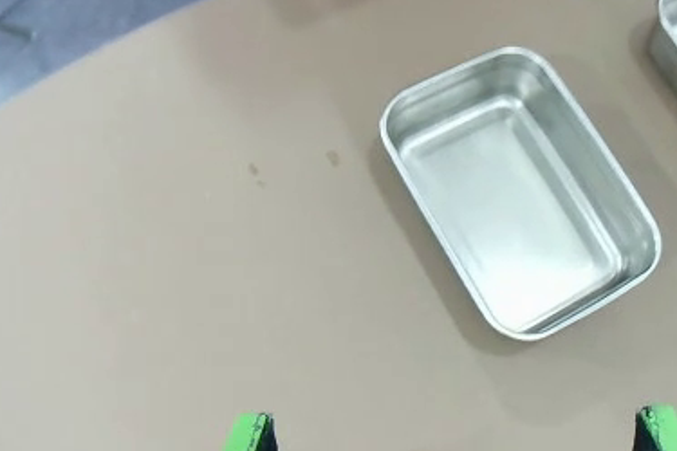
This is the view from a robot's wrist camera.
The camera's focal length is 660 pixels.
The maximum extent of the small rectangular steel tub at [529, 204] is roughly 19.0 cm.
In reality, the small rectangular steel tub at [529, 204] is 13.0 cm wide.
In camera coordinates, the small rectangular steel tub at [529, 204] has a depth of 46.0 cm.
